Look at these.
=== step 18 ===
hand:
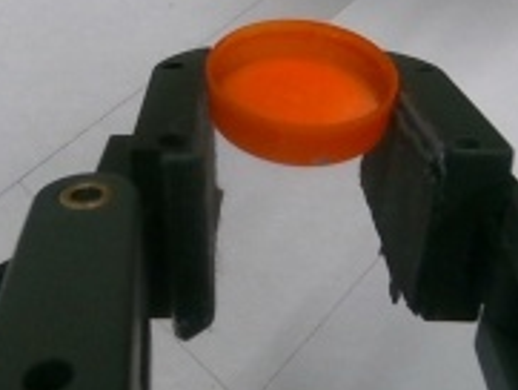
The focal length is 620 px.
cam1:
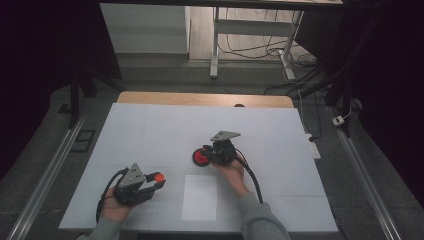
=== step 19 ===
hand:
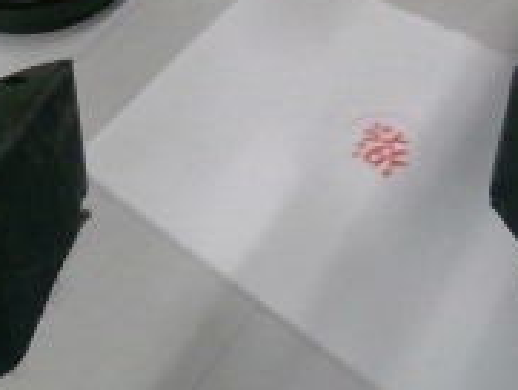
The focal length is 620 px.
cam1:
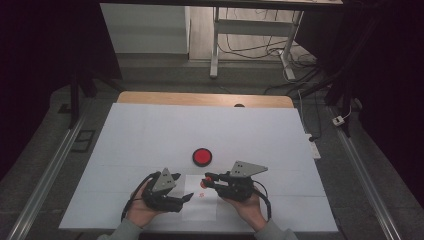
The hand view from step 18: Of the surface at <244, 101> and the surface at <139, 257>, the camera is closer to the surface at <139, 257>.
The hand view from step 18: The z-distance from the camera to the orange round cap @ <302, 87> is 10.8 centimeters.
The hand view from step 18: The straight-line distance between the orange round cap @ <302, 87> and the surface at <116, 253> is 5.3 centimeters.
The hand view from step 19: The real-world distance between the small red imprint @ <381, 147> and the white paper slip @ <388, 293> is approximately 4.3 centimeters.
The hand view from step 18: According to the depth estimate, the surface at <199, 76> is 10.3 centimeters from the camera.
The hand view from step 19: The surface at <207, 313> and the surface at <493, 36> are 12.6 centimeters apart.
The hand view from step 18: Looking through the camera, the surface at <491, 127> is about 8.9 centimeters away.
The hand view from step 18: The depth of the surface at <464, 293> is 9.2 centimeters.
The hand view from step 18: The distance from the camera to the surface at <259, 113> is 9.8 centimeters.
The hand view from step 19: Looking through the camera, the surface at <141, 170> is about 17.3 centimeters away.
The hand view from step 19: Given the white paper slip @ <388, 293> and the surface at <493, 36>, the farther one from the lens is the surface at <493, 36>.
